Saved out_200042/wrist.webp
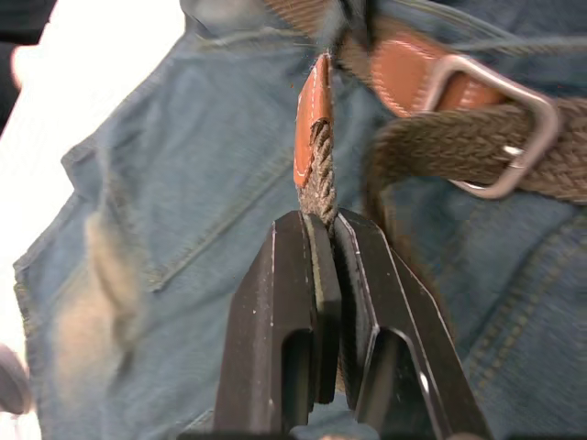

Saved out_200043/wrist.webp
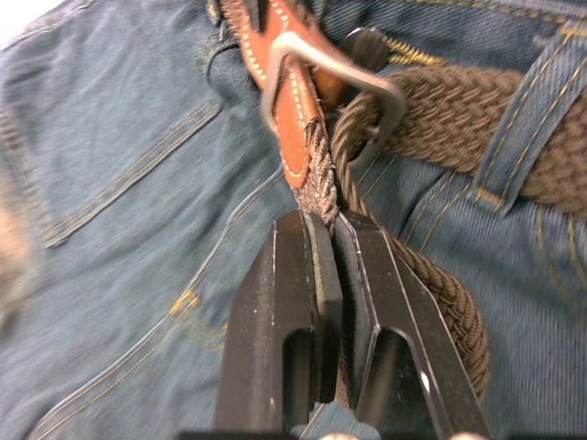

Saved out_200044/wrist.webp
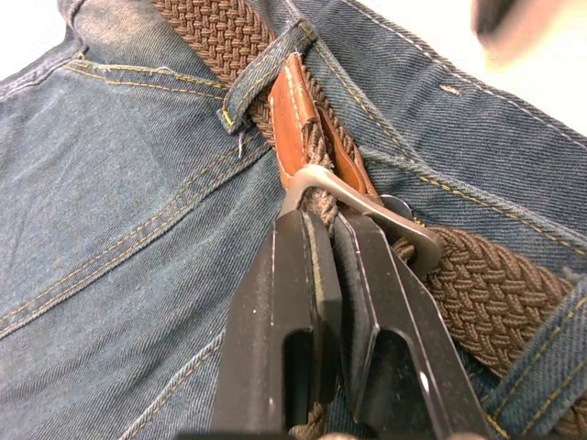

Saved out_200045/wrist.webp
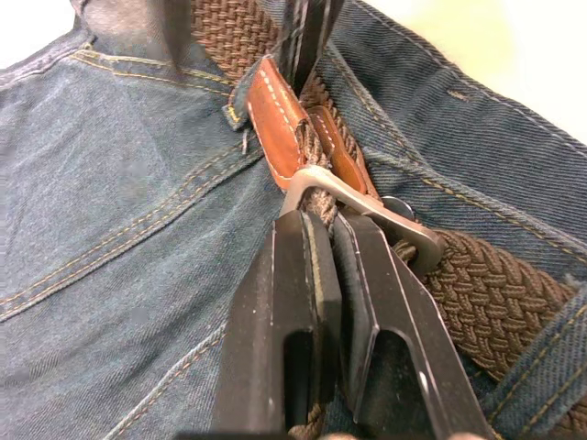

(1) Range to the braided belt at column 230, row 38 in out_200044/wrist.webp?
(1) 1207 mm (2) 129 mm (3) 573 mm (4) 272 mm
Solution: 2
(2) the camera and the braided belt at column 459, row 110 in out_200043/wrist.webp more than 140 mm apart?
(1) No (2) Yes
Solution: 1
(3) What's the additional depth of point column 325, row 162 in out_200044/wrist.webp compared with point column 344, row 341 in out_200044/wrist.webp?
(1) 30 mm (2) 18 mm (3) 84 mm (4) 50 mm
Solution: 1
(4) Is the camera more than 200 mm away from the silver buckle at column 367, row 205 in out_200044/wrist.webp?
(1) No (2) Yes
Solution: 1
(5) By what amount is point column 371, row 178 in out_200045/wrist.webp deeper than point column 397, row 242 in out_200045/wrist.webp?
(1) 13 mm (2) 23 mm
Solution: 2
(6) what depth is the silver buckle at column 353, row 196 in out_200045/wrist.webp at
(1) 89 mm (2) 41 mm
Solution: 1
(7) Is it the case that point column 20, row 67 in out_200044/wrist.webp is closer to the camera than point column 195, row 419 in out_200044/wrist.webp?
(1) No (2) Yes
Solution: 1
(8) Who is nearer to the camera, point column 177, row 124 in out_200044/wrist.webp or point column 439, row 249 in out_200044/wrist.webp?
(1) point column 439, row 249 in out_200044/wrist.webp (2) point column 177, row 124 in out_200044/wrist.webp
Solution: 1
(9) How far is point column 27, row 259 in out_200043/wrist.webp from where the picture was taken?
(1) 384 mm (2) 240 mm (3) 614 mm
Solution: 2
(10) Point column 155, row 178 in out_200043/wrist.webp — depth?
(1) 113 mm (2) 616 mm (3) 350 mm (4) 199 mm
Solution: 4
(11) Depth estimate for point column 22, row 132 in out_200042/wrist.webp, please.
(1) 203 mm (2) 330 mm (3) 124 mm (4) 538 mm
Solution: 4
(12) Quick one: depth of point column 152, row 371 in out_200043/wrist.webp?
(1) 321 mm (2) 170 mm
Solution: 2
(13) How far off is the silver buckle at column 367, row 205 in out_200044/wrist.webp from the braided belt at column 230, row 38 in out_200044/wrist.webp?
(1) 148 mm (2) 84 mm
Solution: 2
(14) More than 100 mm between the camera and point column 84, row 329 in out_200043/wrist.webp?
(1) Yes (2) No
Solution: 1
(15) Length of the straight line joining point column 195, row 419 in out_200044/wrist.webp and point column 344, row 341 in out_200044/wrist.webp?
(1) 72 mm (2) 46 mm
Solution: 1
